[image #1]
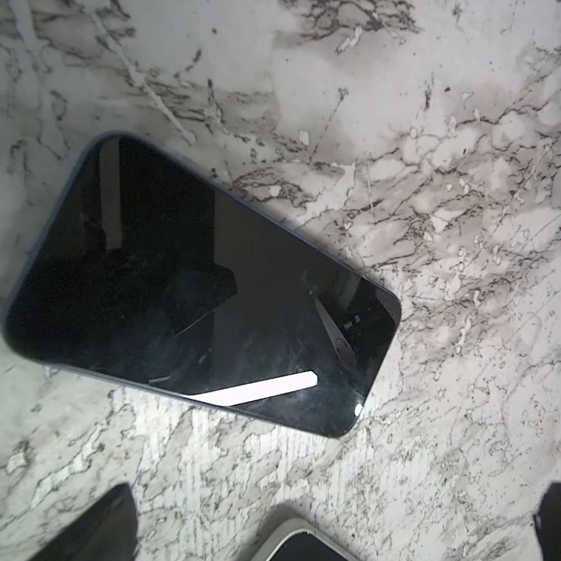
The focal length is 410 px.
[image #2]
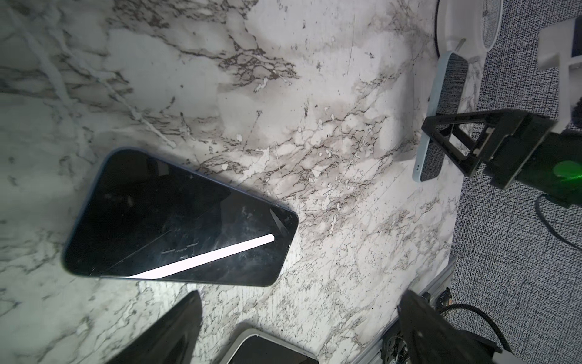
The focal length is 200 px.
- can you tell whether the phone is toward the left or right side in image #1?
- Left
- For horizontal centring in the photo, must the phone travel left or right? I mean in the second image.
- Right
